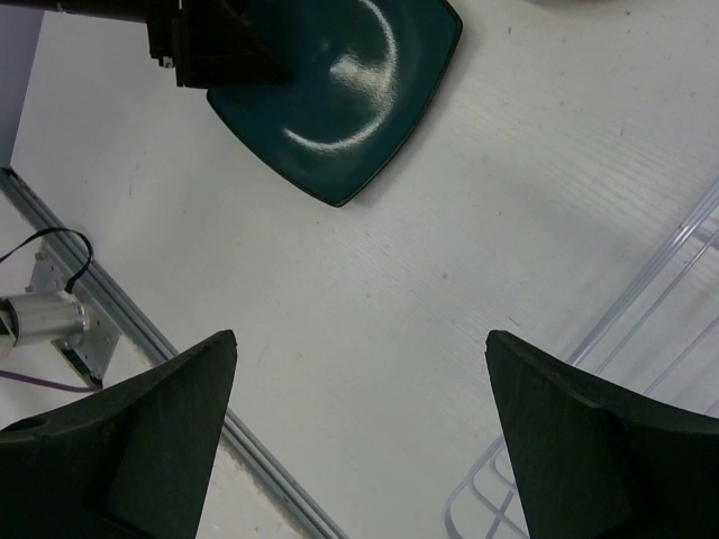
From the camera's viewpoint, the closer of the point at x=653, y=268 and the point at x=320, y=487 is the point at x=653, y=268.
The z-distance from the camera to the point at x=566, y=124 is 11.8 inches.
Seen from the camera, the point at x=549, y=273 lies at a depth of 12.4 inches.
In camera coordinates, the point at x=564, y=347 has a depth of 12.4 inches.
The scene depth at the point at x=600, y=177 is 11.5 inches.
